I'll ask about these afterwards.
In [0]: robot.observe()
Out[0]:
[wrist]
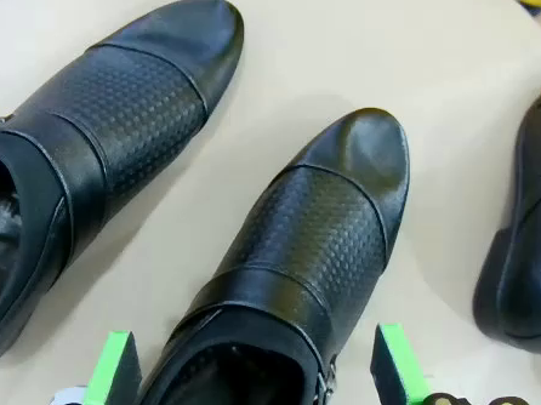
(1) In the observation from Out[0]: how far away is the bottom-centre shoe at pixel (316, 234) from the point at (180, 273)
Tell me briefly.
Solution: The distance is about 8.9 cm.
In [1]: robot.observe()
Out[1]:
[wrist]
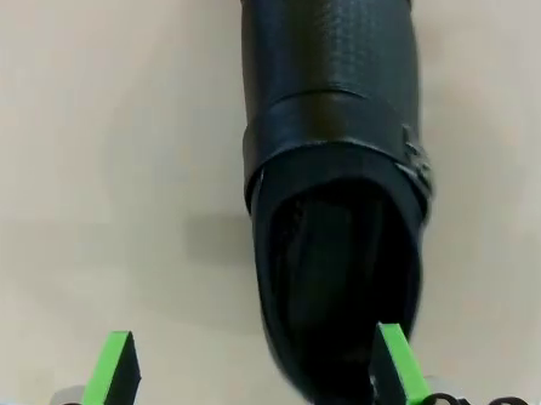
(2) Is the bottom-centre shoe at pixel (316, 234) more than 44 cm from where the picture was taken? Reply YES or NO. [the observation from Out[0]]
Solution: NO
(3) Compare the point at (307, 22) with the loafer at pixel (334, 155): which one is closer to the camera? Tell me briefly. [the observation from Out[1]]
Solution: Closer: the loafer at pixel (334, 155)
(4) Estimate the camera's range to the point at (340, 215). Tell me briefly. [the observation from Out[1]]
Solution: About 16.3 cm from the camera.
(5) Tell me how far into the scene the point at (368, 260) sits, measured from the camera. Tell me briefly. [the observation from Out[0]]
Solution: Around 23.5 cm.
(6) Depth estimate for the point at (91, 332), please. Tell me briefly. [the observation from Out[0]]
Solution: Estimated at 23.7 cm.
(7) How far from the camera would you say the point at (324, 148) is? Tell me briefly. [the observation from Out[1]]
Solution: It's roughly 14.6 cm from the lens.
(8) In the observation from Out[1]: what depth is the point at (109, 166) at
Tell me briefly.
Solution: The point at (109, 166) sits about 24.7 cm away.
